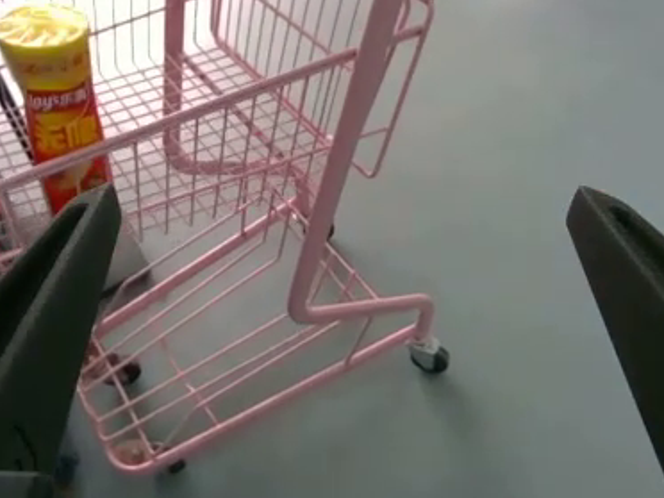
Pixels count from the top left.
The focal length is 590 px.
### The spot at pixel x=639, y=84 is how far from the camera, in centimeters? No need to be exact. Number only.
173

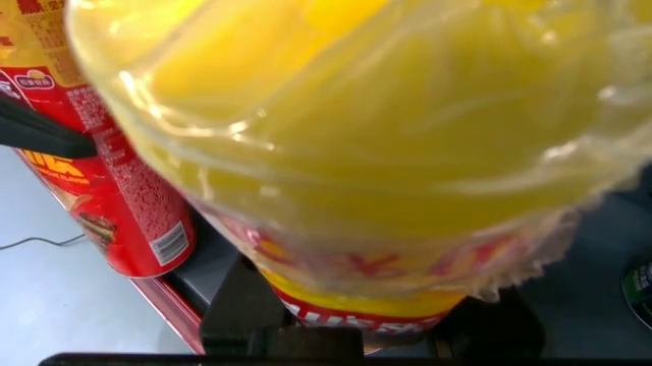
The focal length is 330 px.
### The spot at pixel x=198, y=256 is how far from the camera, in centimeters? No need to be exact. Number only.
26

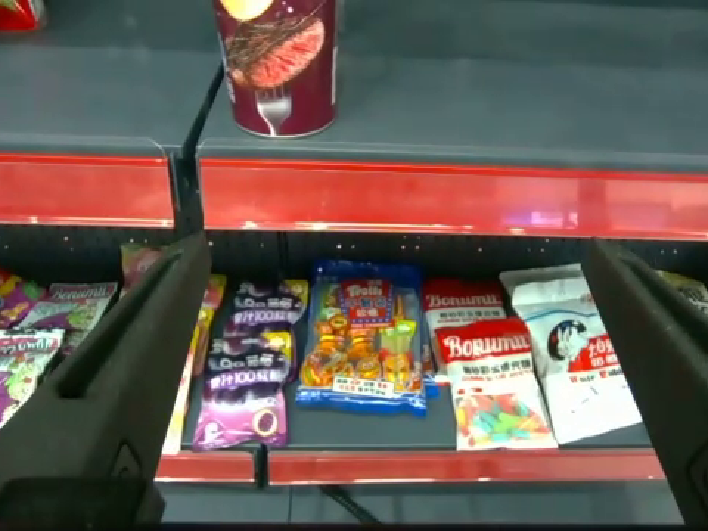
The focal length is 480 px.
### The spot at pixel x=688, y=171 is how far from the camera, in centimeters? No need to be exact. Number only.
28

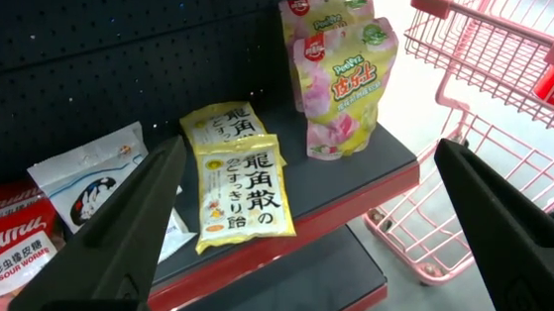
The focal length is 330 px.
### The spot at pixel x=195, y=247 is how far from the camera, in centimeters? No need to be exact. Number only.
42

